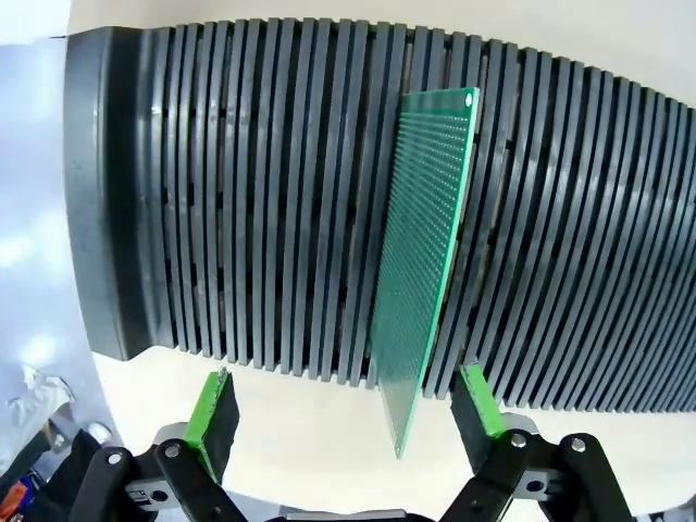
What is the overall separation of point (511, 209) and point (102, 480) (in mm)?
182

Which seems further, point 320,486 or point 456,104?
point 320,486

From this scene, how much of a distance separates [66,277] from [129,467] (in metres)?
1.58

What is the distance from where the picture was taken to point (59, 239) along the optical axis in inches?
47.82

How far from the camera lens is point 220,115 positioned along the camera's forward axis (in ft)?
0.54

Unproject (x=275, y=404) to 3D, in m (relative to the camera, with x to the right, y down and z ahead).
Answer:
(-0.046, 0.088, 0.240)

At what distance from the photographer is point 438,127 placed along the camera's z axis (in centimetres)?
11.0

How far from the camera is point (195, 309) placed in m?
0.20

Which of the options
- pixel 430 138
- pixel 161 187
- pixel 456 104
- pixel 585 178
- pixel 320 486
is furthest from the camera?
pixel 320 486

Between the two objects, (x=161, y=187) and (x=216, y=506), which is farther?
(x=161, y=187)

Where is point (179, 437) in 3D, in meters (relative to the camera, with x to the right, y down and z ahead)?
(-0.050, 0.051, 0.103)

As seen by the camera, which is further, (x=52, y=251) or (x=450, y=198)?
(x=52, y=251)

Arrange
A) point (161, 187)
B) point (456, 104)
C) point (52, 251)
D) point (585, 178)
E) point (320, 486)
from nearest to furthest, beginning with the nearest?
point (456, 104), point (585, 178), point (161, 187), point (320, 486), point (52, 251)

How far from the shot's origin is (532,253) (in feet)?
0.55

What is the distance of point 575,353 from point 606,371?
0.03 m

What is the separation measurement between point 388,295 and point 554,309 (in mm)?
88

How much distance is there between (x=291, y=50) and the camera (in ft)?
0.50

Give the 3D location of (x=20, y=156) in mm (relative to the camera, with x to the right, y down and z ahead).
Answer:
(-1271, -431, 1104)

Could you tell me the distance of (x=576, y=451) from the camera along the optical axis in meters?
0.09

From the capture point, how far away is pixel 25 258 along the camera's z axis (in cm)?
128.2

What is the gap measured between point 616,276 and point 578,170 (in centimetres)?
5.8

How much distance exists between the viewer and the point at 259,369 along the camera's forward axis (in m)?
0.23
